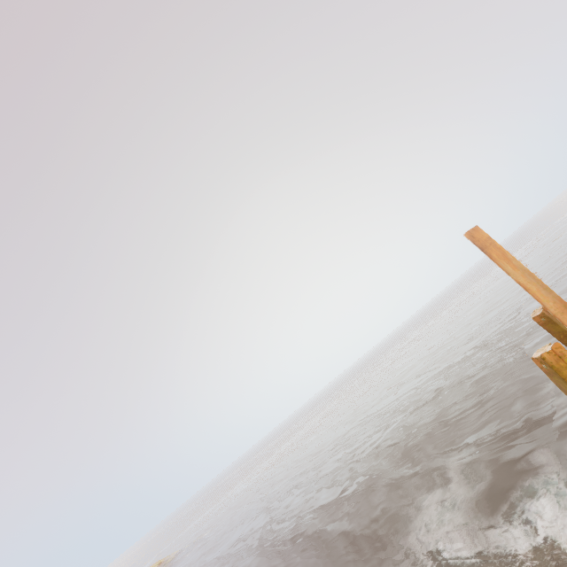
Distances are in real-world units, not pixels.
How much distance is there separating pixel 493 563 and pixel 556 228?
83568mm

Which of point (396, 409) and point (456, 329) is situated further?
point (456, 329)

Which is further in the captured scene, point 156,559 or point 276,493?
point 156,559

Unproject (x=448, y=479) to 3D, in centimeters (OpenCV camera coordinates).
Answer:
(637, 756, 1092)

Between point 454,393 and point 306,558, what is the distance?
12782 mm

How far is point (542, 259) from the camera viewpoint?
40.6 m

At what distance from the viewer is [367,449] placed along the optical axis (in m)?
21.6

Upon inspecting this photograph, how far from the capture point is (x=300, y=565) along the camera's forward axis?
43.8 ft

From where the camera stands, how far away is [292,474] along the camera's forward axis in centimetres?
3412

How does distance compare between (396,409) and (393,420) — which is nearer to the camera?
(393,420)

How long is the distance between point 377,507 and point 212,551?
1038 inches

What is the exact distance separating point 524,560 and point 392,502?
7.54 metres

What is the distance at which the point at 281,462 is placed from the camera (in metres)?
51.3

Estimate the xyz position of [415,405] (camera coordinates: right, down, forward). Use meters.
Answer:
(10.56, 9.78, 22.77)

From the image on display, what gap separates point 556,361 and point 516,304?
1162 inches

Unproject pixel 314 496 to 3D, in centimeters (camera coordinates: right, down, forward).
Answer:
(231, 1562, 2078)

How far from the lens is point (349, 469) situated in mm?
20422

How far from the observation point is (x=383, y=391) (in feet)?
131

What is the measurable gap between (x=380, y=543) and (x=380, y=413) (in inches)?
786

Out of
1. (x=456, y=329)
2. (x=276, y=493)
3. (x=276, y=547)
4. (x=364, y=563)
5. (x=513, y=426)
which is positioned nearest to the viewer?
(x=364, y=563)

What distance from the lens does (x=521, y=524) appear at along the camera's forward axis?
7023mm

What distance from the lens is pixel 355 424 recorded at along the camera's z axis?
3303 centimetres

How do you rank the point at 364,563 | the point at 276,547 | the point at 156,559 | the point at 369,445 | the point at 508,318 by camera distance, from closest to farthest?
the point at 364,563
the point at 276,547
the point at 369,445
the point at 508,318
the point at 156,559
